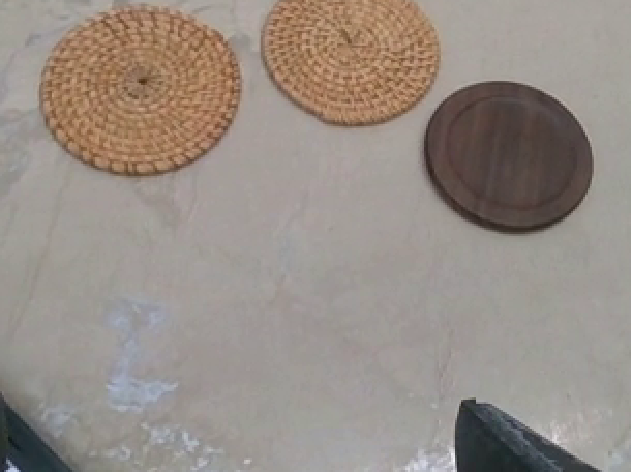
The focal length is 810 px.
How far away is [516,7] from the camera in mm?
486

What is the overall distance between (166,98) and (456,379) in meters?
0.210

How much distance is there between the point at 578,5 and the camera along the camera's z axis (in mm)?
491

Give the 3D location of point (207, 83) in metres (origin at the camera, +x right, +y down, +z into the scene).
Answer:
(-0.059, -0.082, 0.441)

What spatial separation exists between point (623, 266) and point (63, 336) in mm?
284

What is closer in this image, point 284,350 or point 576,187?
point 284,350

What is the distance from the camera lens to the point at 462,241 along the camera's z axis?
16.49 inches

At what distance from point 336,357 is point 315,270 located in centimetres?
4.6

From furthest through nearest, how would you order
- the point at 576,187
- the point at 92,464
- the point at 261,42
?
the point at 261,42
the point at 576,187
the point at 92,464

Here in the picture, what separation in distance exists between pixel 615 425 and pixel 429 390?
3.54 inches

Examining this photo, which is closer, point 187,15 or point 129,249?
point 129,249

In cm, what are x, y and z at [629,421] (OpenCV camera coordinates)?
(14.9, 8.8, 38.6)

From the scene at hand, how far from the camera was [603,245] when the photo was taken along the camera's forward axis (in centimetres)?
42.4

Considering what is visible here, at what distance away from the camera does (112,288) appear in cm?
39.1

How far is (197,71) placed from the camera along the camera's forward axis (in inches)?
17.48

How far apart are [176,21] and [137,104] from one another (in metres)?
0.059

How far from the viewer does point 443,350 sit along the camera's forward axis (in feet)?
1.289

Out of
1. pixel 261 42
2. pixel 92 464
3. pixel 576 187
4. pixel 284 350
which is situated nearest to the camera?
pixel 92 464

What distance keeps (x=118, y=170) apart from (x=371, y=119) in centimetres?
13.7

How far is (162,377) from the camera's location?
0.375 metres

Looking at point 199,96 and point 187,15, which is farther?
point 187,15

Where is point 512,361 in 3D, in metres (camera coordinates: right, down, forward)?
(0.095, 0.061, 0.394)

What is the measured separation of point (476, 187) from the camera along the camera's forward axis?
0.426 meters
